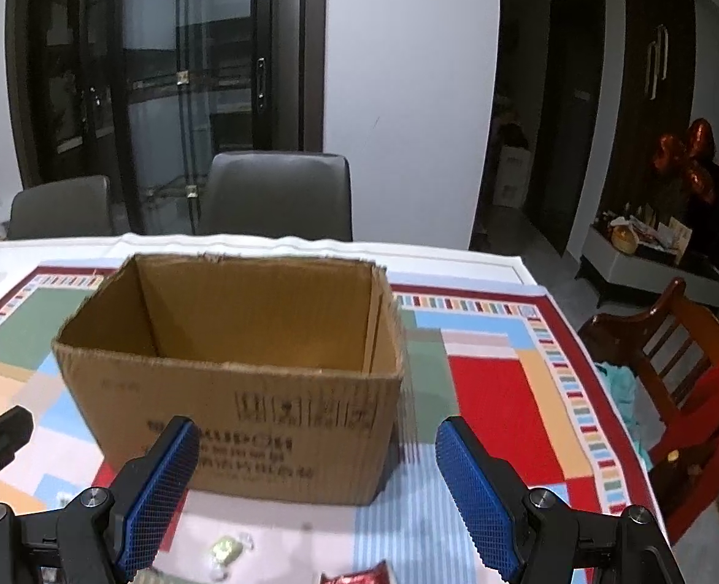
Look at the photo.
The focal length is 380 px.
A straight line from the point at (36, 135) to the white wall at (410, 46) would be 184 cm long.
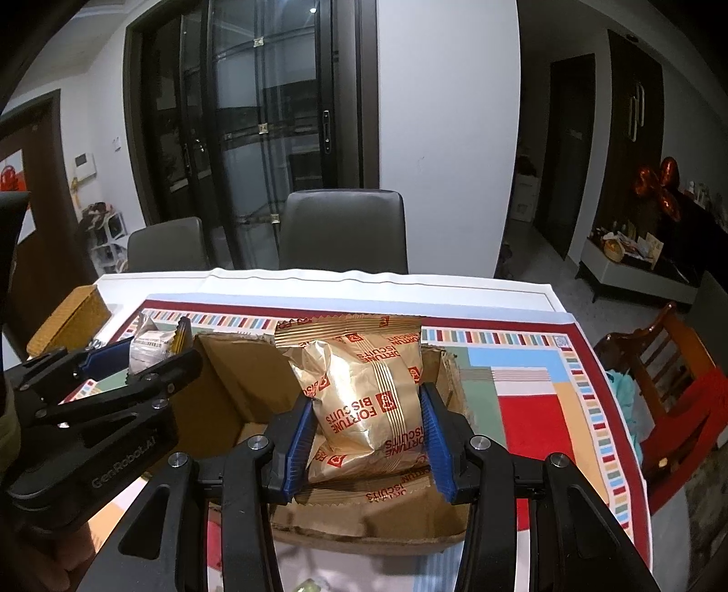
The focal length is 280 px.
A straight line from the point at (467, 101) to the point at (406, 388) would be 123 cm long.
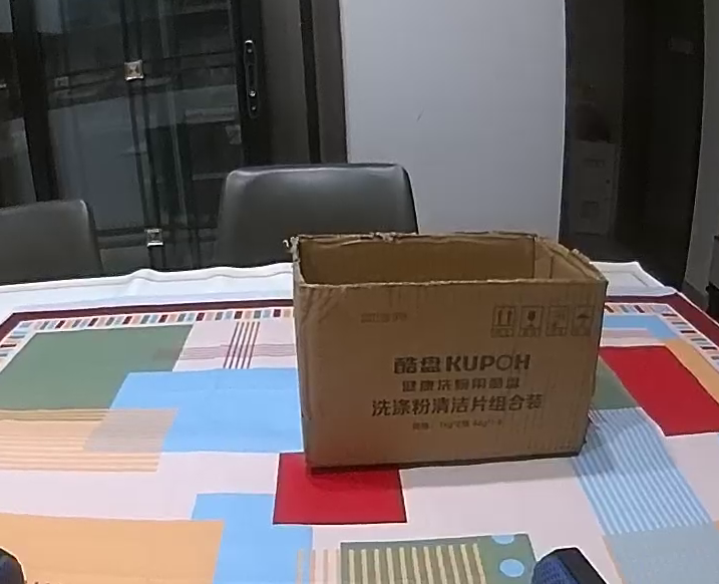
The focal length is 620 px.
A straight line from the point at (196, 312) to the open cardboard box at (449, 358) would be 44 cm long.
